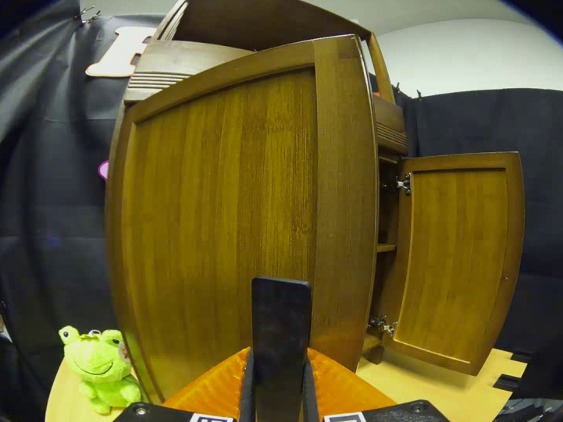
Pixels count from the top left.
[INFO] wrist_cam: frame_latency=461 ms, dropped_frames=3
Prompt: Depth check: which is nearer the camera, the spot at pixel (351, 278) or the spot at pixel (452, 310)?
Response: spot at pixel (351, 278)

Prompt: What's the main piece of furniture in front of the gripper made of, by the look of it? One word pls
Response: Wood

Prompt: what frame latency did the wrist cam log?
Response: The logged frame latency was 461 ms.

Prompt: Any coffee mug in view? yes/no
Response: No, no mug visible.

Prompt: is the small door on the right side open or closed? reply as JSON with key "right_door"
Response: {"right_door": "open"}

